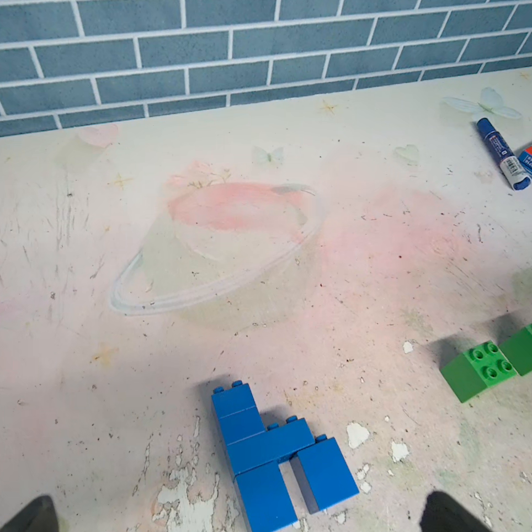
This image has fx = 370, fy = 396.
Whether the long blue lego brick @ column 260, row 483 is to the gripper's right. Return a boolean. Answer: true
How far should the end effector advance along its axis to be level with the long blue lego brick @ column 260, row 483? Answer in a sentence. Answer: Projected onto the approach axis, the distance from the fingertips to the long blue lego brick @ column 260, row 483 comes to 11 cm.
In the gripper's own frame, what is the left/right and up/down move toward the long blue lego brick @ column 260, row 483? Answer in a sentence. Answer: In the gripper frame, pointing the fingers straight at the long blue lego brick @ column 260, row 483 calls for a shift of 1 cm to the right and 14 cm down.
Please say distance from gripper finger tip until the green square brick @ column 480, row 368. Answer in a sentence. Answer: The distance from the fingertips to the green square brick @ column 480, row 368 is 29 cm.
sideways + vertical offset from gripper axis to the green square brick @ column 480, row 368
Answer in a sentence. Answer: To line the gripper up with the green square brick @ column 480, row 368 in its own frame, it should move 20 cm to the right and 11 cm down.
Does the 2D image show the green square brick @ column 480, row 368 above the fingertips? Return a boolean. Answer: True.
